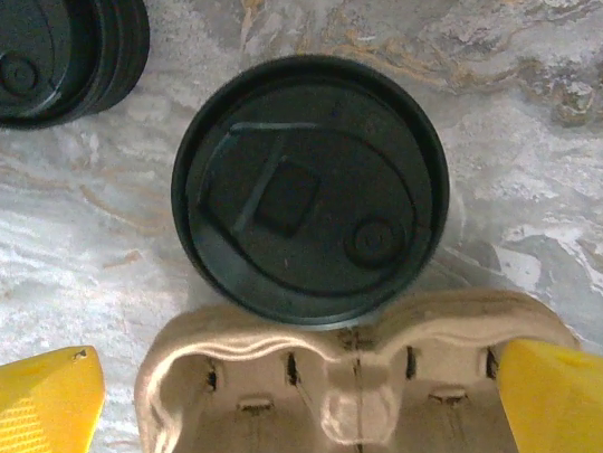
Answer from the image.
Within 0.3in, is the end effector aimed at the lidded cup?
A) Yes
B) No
B
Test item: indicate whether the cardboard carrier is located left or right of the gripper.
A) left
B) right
B
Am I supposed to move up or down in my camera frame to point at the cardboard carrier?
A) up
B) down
B
